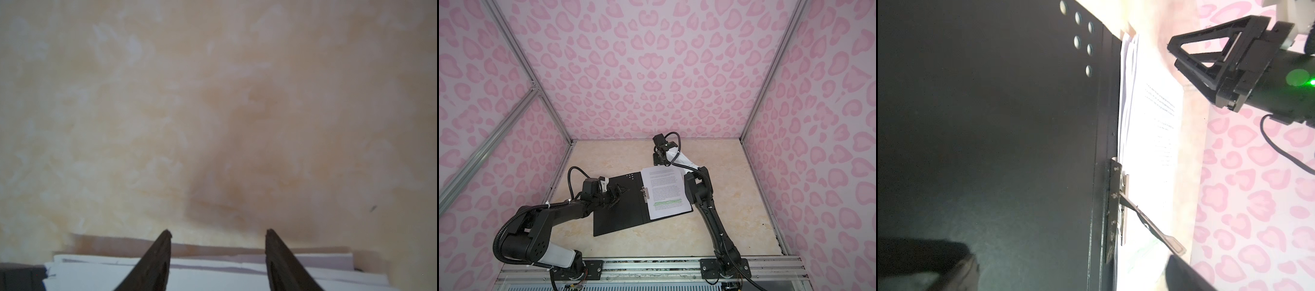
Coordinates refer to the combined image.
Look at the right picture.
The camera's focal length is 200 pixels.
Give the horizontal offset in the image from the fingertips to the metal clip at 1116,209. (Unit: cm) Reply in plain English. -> To be in line with the metal clip at 1116,209, the fingertips should slide 4.6 cm right.
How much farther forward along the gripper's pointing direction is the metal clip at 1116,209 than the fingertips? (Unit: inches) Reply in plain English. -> The forward distance from the fingertips along the gripper's axis to the metal clip at 1116,209 is 3.4 in.
